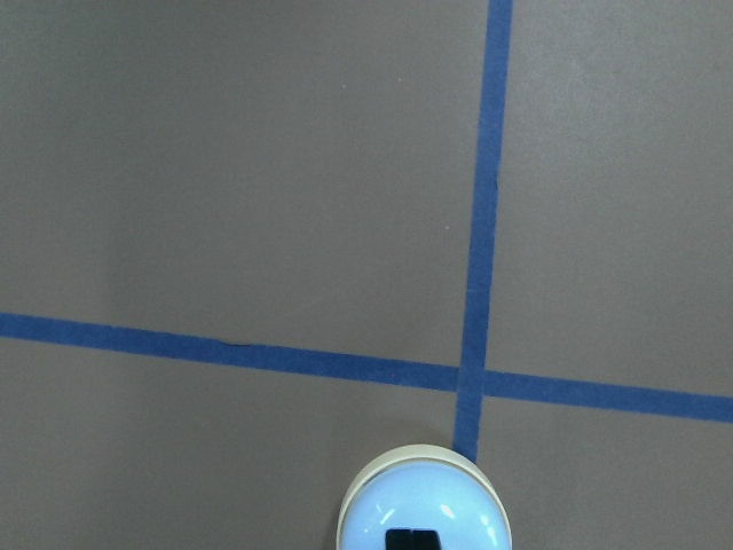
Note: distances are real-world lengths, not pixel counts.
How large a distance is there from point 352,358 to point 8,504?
151mm

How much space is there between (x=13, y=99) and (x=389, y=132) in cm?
16.1

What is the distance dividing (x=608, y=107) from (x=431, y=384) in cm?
13.5

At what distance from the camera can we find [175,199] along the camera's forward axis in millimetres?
220

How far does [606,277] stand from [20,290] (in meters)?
0.240

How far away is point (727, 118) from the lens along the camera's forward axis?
0.709 feet

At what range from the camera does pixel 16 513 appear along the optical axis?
212mm

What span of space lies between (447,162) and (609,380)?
109 mm

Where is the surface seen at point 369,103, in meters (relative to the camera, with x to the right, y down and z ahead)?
(0.001, -0.071, 0.221)

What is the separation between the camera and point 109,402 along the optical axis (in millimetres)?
214

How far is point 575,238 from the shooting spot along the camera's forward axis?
0.702 ft

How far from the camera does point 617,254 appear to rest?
0.699 ft

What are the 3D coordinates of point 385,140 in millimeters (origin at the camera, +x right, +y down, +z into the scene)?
(8, -55, 219)

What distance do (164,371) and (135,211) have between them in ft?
0.221

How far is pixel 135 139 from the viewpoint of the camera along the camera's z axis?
22.2 centimetres

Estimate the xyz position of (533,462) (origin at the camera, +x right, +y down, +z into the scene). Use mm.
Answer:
(66, 75, 208)

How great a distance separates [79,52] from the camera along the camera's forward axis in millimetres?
225

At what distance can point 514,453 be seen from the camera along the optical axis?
20.9 centimetres
